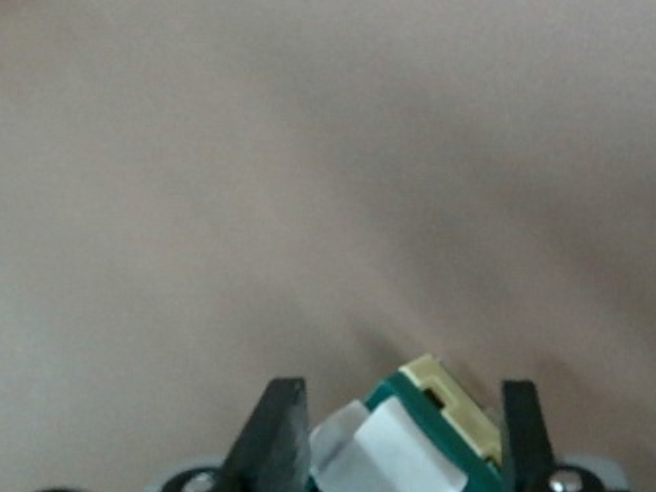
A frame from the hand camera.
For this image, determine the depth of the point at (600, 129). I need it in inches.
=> 6.8 inches
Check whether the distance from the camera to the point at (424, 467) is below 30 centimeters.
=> yes
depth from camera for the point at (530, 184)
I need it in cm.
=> 18.4 centimeters
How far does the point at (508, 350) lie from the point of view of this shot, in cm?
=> 19.1 centimeters
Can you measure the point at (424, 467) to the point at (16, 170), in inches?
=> 8.0 inches
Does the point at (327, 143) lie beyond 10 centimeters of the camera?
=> yes
